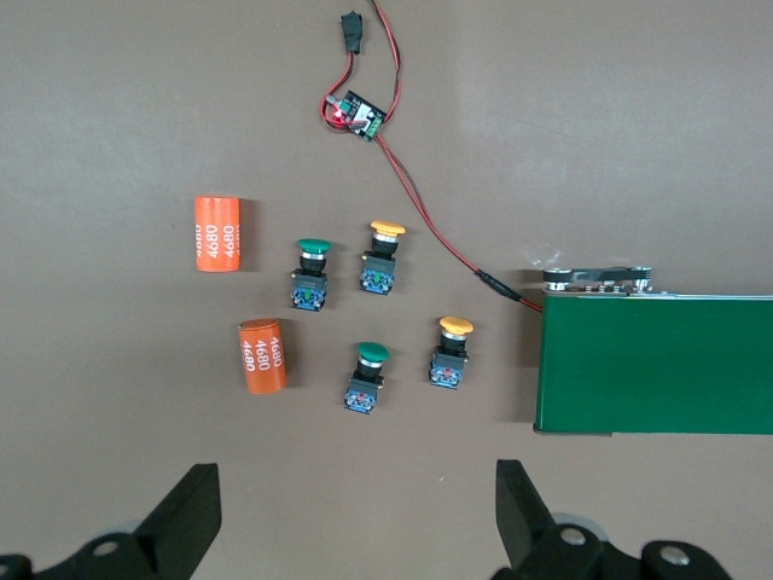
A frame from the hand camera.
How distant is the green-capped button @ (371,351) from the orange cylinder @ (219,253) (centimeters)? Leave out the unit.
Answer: 20.0
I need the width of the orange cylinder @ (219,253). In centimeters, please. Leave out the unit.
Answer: 4.4
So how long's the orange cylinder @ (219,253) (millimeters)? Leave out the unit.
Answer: 79
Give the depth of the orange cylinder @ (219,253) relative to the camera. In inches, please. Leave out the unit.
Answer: 19.9
